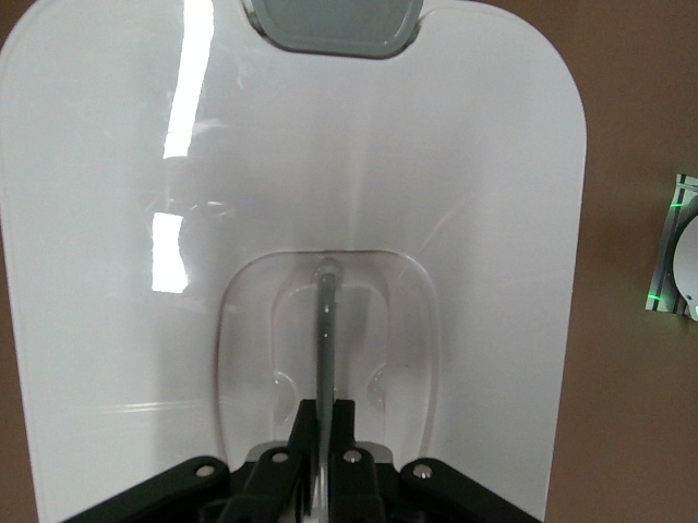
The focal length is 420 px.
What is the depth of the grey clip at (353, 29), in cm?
19.4
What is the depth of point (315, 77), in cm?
19.7
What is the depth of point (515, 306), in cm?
23.3
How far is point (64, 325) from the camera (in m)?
0.19
